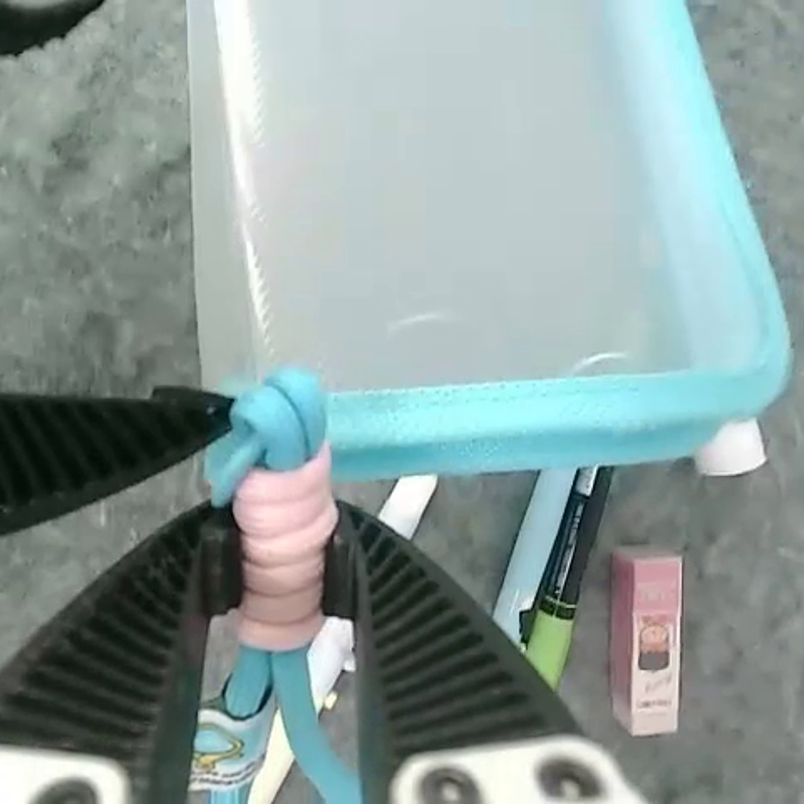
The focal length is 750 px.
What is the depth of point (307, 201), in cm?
22.6
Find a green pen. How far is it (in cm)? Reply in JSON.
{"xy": [561, 582], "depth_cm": 24.1}
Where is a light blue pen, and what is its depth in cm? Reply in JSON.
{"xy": [543, 515], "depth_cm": 24.0}
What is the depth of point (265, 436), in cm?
11.6
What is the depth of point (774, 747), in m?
0.264
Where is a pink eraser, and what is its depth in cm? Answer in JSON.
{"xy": [647, 573], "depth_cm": 23.8}
